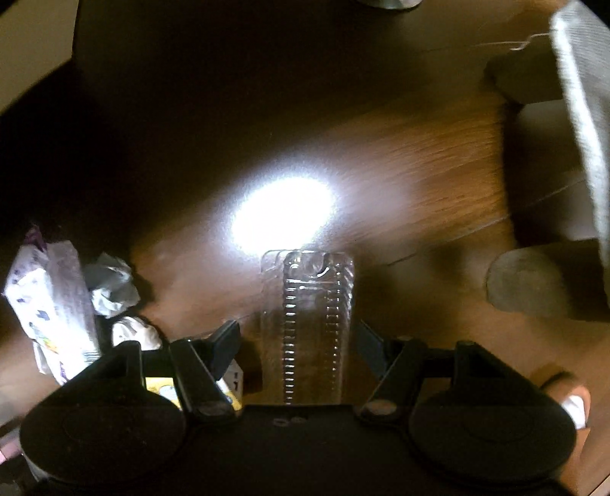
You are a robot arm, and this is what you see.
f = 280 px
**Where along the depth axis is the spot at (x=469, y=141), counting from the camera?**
168 mm

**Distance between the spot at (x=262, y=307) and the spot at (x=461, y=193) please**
164 mm

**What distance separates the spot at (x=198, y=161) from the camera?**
190 mm

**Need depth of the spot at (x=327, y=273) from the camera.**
192 mm

